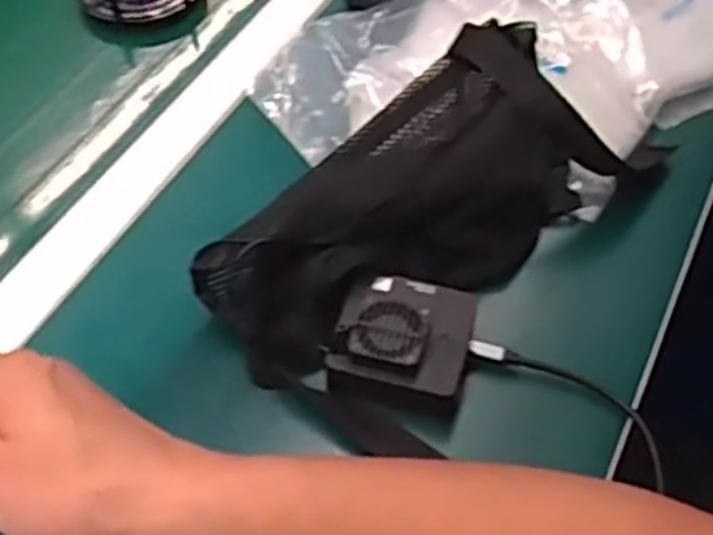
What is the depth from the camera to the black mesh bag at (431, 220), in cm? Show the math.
Opposite edges: (247, 355), (565, 98)
Actual size across the line of sight ~ 26.0 cm
Size in the image = sqrt((565 - 247)**2 + (355 - 98)**2) = 409 px
Focal length ~ 870 px
Distance from the camera = focal length * actual size / size in the image = 870 * 26.0 / 409 = 55.3 cm
